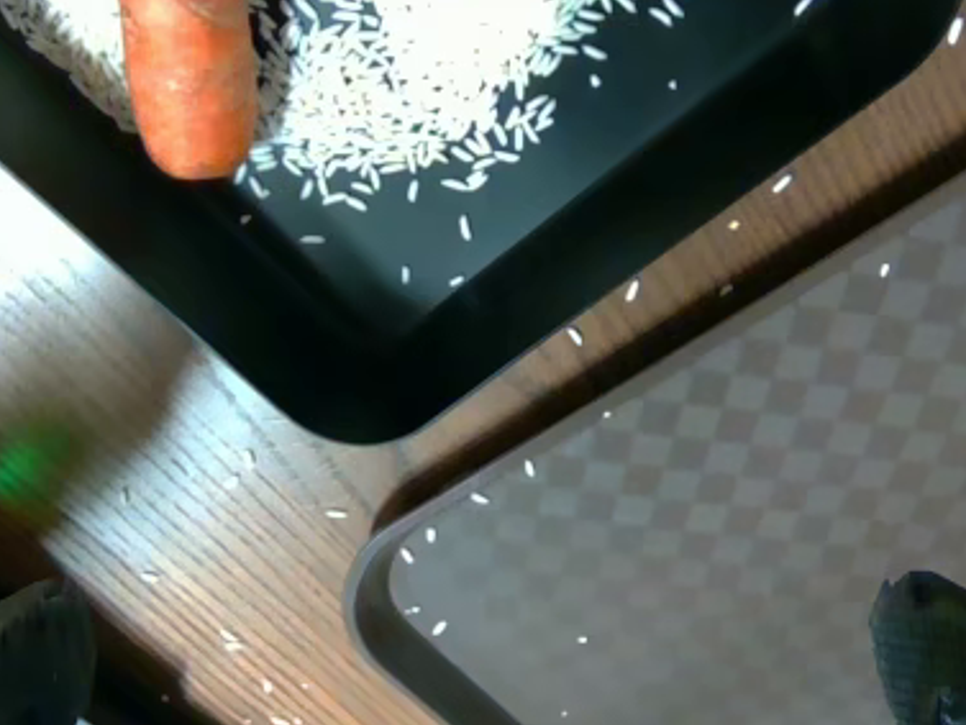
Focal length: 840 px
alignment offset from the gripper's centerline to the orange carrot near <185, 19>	Left: 64 millimeters; up: 53 millimeters
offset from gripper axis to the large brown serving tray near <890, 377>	Right: 125 millimeters; down: 54 millimeters
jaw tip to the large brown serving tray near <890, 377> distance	204 millimeters
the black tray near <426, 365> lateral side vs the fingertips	Left
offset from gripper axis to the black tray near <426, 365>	Left: 16 millimeters; down: 38 millimeters
